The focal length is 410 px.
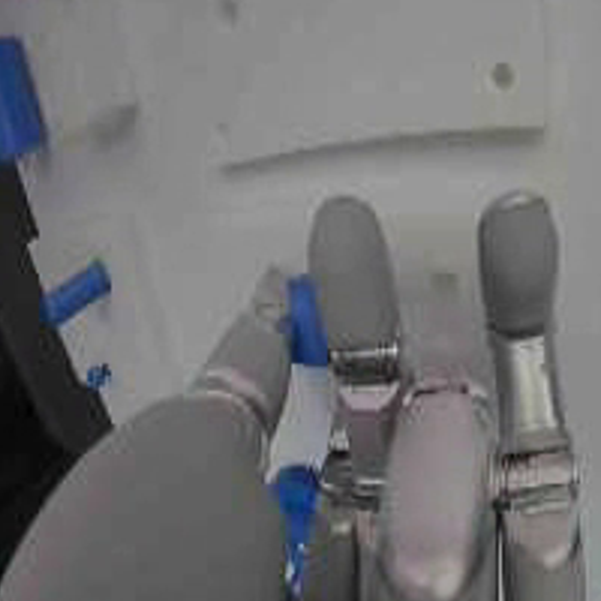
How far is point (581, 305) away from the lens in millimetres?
98

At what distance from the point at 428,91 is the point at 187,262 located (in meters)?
0.12

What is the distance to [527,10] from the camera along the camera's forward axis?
80 millimetres

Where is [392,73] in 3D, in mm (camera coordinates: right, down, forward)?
(24, -48, 104)

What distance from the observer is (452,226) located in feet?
0.36

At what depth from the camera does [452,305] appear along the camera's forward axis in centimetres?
11.6

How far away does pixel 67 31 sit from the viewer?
14.9 centimetres

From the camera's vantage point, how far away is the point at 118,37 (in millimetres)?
156

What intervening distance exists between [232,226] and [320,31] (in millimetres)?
71

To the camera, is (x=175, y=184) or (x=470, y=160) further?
(x=175, y=184)

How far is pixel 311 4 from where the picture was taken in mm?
108

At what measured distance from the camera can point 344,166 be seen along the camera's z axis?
0.13 m

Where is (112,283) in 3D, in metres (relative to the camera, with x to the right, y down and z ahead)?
(-0.103, -0.010, 0.215)

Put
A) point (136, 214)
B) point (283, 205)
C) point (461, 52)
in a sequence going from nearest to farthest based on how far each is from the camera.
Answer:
point (461, 52)
point (283, 205)
point (136, 214)

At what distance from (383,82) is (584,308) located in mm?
72

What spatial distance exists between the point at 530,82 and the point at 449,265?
0.04 metres

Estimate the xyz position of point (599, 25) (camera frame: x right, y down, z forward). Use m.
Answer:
(0.067, -0.053, 0.075)

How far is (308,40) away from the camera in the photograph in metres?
0.11

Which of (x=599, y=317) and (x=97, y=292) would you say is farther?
(x=97, y=292)

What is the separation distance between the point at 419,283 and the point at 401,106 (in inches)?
1.61

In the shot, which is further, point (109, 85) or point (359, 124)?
point (109, 85)

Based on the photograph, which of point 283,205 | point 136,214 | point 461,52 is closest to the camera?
point 461,52
